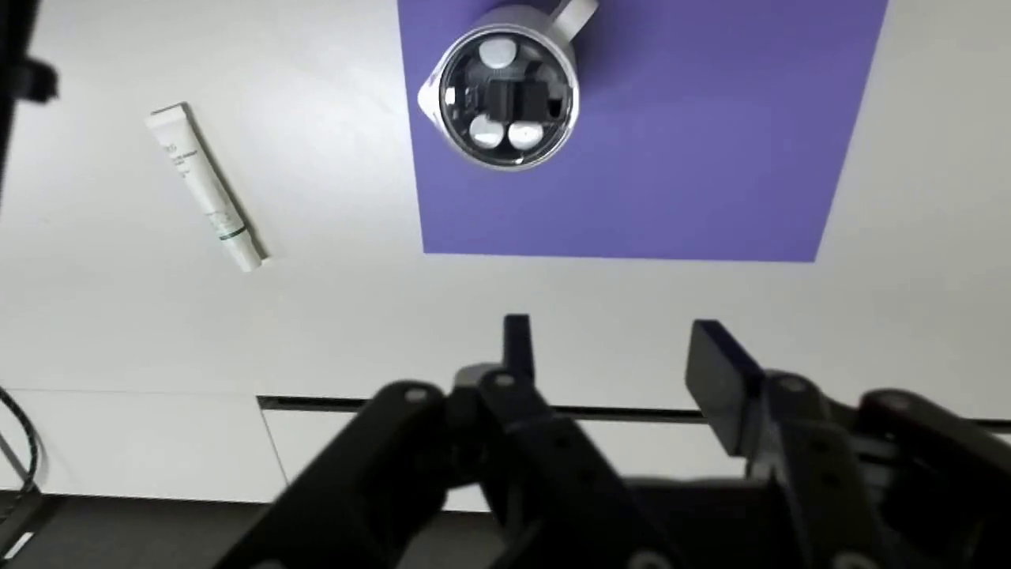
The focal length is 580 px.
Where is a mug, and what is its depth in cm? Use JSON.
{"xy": [500, 89], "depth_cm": 33.6}
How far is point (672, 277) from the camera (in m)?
0.502
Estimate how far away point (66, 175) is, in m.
0.493
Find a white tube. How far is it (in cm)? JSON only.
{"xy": [170, 125], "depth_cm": 45.4}
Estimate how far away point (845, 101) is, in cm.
41.3
